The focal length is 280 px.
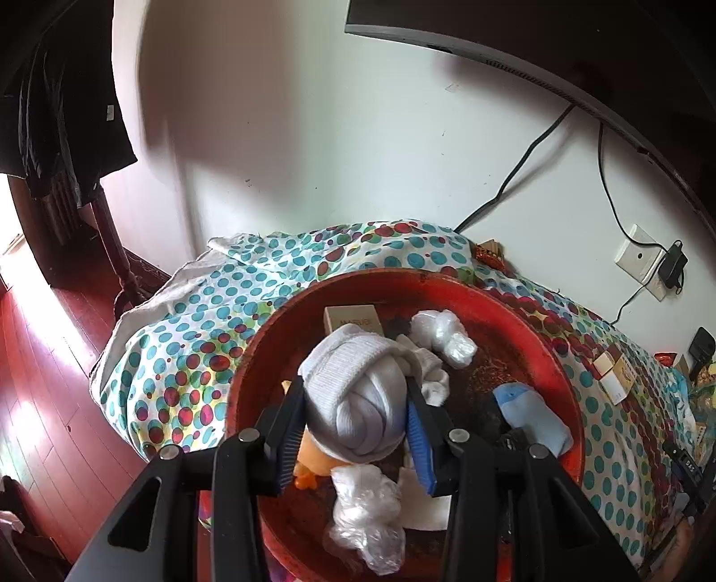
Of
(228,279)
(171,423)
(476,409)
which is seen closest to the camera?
(476,409)

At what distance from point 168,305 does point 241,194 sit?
30.6 cm

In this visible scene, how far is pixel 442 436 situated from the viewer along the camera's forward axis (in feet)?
0.240

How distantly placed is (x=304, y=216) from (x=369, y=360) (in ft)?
1.634

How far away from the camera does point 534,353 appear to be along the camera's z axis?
0.874 feet

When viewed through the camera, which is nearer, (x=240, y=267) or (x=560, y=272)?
(x=560, y=272)

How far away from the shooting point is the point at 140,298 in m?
0.780

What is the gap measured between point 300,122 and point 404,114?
0.191 meters

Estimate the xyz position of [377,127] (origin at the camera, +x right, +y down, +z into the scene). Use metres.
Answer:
(0.038, -0.292, 0.373)

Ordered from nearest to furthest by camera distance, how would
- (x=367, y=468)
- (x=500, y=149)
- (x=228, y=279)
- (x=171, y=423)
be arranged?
(x=367, y=468)
(x=171, y=423)
(x=500, y=149)
(x=228, y=279)

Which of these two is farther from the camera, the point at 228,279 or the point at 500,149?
the point at 228,279

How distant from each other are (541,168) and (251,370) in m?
0.459

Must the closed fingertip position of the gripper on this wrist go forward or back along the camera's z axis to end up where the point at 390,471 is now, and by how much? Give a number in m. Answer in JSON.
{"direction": "forward", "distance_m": 0.059}

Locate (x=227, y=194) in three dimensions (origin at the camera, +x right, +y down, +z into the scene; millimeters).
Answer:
(-312, -283, 589)

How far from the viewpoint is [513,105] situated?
0.262 meters

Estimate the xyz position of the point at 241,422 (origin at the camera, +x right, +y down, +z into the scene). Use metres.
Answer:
(-0.077, 0.079, 0.168)

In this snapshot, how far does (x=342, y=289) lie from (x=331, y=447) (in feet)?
0.657

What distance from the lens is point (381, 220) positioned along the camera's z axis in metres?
0.485

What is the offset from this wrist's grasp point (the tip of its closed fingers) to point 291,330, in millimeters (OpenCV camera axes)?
(-56, -15, 118)

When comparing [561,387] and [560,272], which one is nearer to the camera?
[561,387]

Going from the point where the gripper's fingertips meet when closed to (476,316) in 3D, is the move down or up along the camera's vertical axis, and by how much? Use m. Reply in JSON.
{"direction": "up", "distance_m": 0.025}

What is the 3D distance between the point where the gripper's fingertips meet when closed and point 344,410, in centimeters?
3.2

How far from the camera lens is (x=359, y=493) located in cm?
13.3

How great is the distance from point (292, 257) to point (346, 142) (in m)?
0.230

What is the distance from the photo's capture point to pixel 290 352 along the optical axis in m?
0.250

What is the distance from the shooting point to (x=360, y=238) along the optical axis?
39.5cm

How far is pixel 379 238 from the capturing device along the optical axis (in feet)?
1.256
